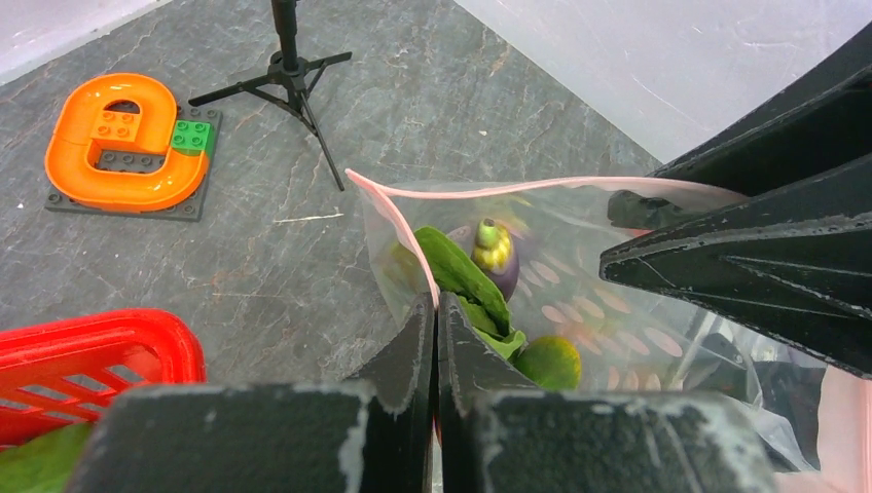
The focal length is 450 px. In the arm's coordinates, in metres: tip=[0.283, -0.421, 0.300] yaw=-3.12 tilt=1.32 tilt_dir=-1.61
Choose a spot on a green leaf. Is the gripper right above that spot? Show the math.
Green leaf: pixel (37, 464)
Going straight down, the gripper lands at: (378, 396)
Gap right in the image ≈ -0.179 m
Gap up in the image ≈ -0.050 m
Image right, in the arm's axes = (cos(yaw), sin(yaw)) = (cos(-3.12), sin(-3.12)) = (-1.000, -0.022)
Image up, in the arm's axes = (-sin(yaw), cos(yaw)) = (0.022, -1.000)
Move = gap right × image right + gap up × image up = -0.179 × (-1.000, -0.022) + (-0.050) × (0.022, -1.000) = (0.178, 0.054) m
New position = tip + move = (0.283, -0.421) + (0.178, 0.054) = (0.461, -0.367) m
Length of the move = √(0.178² + 0.054²) = 0.186 m
Lined up (within 0.02 m)? 0.186 ≥ 0.02, so no
